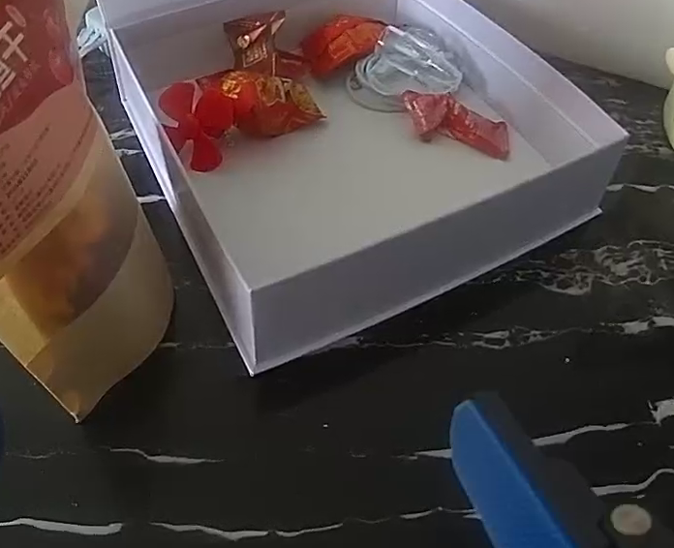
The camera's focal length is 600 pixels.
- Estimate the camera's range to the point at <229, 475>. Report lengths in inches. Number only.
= 9.0
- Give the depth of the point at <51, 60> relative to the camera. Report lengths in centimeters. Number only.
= 17.2
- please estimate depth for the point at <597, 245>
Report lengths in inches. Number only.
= 12.4
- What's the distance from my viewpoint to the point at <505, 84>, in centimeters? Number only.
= 35.7
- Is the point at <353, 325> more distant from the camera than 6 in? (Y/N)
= Y
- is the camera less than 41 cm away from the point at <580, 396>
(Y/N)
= Y
